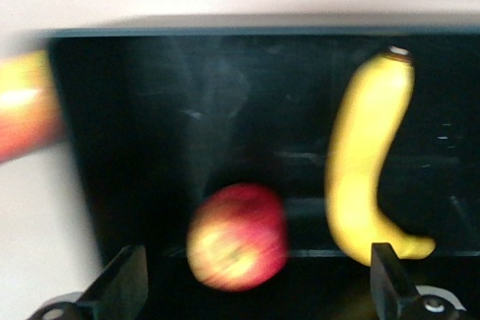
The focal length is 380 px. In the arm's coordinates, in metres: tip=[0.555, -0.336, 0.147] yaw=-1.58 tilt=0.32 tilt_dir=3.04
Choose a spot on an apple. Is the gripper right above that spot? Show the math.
Apple: pixel (238, 236)
Spot straight below the gripper: (277, 112)
Offset right in the picture ≈ -0.027 m
Offset up in the picture ≈ -0.072 m
Picture right, in the arm's axes = (cos(yaw), sin(yaw)) = (cos(-1.58), sin(-1.58)) = (-0.009, -1.000)
Picture up, in the arm's axes = (-sin(yaw), cos(yaw)) = (1.000, -0.009)
Move = offset right · picture right + offset up · picture up = -0.027 · (-0.009, -1.000) + (-0.072) · (1.000, -0.009) = (-0.072, 0.028) m
Target = tip + move = (0.555, -0.336) + (-0.072, 0.028) = (0.483, -0.308) m
Length of the move = √((-0.072)² + 0.028²) = 0.077 m
Lined up (within 0.02 m)? 0.077 ≥ 0.02, so no
